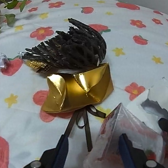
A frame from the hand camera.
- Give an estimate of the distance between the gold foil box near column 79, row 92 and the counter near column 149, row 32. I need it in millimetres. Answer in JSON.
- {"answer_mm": 258}
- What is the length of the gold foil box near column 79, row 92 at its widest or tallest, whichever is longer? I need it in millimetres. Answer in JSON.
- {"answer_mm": 89}
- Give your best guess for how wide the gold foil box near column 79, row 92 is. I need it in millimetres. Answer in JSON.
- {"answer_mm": 44}
